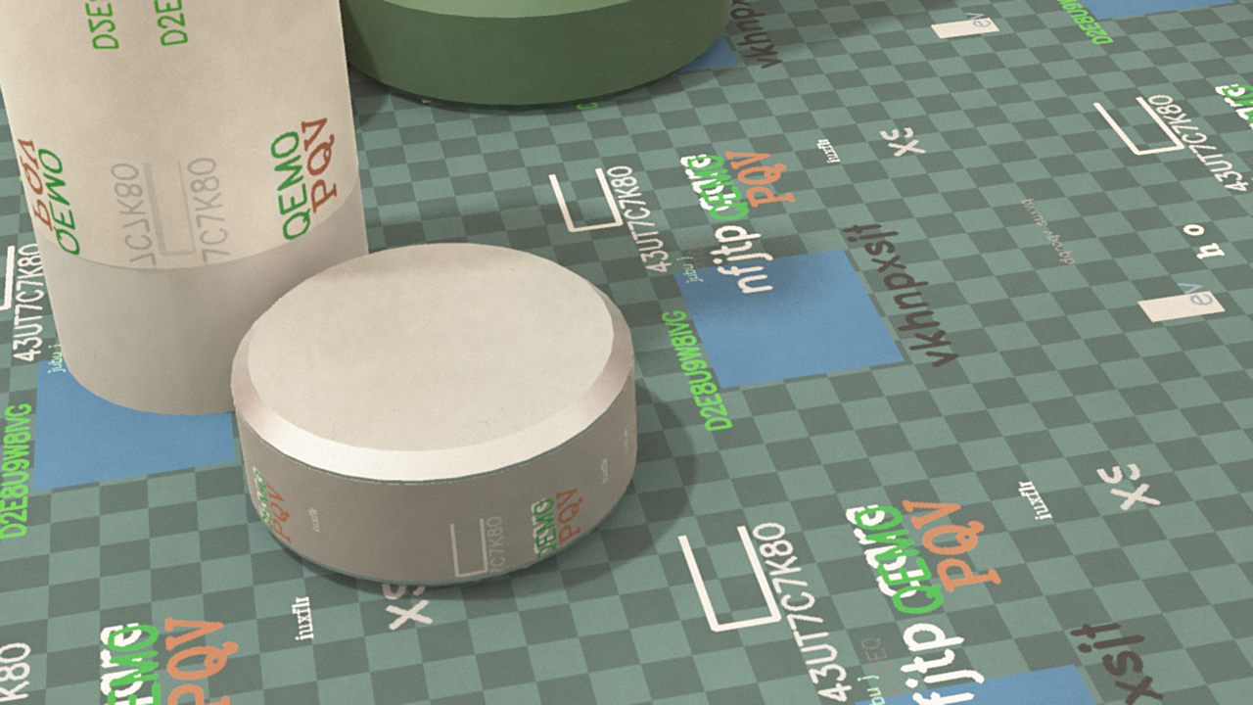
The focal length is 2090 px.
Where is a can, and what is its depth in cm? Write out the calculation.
Location: (437, 413)
Edges: (242, 447), (634, 382)
Span in pixels = √((634 - 242)² + (447 - 382)²) = 397 px
Real span ≈ 8.2 cm
Depth = focal length · real span / span in pixels = 2090 · 8.2 / 397 = 43.2 cm
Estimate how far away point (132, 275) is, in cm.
46.0
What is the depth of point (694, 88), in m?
0.604
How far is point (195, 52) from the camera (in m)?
0.430
